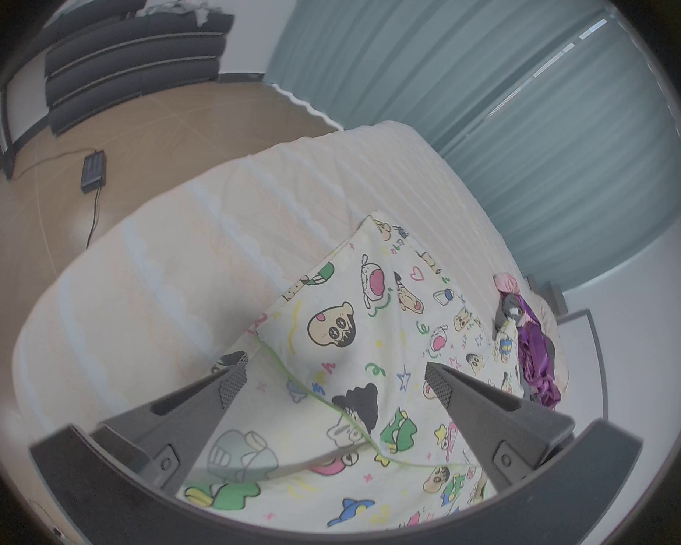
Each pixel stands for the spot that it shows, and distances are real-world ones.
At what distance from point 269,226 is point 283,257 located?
37mm

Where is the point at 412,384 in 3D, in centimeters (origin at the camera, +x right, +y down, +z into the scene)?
(7.8, 12.0, 18.0)

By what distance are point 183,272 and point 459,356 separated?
34.9 centimetres

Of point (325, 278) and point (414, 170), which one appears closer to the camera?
point (325, 278)

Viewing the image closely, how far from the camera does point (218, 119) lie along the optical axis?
0.760 meters

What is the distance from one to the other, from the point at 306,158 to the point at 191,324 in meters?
0.259

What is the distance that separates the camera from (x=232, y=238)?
0.151 meters

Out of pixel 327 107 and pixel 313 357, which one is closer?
pixel 313 357

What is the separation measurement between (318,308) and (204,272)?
98mm

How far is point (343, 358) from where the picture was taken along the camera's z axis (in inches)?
6.10

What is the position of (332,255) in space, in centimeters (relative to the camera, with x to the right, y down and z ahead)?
(-0.8, -1.7, 19.8)

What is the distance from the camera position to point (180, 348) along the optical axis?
0.321 ft

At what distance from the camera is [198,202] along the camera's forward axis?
0.147 meters

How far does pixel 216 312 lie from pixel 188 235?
0.071 meters

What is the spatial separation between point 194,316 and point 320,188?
0.206 meters

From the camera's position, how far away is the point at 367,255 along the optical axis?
225 mm

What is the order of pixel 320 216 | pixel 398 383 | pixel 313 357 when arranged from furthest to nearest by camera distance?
1. pixel 320 216
2. pixel 398 383
3. pixel 313 357

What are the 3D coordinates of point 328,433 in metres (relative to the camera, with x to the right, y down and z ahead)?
(-0.008, 0.124, 0.119)

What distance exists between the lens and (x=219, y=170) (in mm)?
179

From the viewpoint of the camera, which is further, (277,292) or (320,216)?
(320,216)

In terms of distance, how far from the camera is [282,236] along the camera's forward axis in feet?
0.588

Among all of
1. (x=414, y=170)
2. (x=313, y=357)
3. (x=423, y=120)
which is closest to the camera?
(x=313, y=357)

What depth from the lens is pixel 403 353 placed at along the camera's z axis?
190 mm
